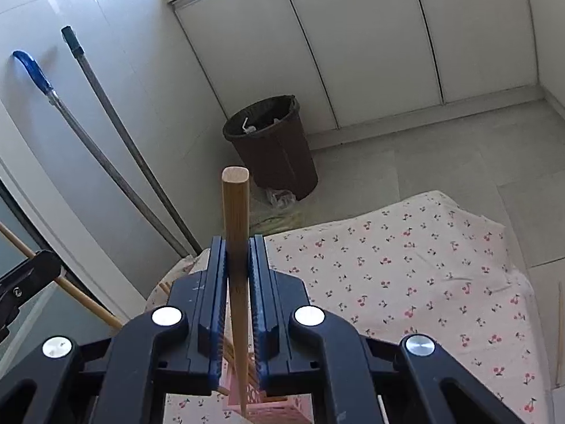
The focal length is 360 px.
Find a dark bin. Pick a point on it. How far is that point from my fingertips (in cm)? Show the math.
Where the fingertips would meet: pixel (241, 258), depth ≈ 12.9 cm
Dark bin: pixel (274, 153), depth ≈ 107.2 cm
Ahead = object depth - fingertip depth = 107.2 - 12.9 = 94.3 cm
Right of the fingertips ≈ 10.9 cm
Down from the fingertips ≈ -6.0 cm
Straight-line distance = √(ahead² + right² + down²) = √(94.3² + 10.9² + (-6.0)²) = 95.1 cm
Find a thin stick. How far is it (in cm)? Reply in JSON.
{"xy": [239, 298], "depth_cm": 12.1}
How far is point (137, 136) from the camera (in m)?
0.92
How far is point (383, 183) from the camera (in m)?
1.05
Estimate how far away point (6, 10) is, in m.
0.59
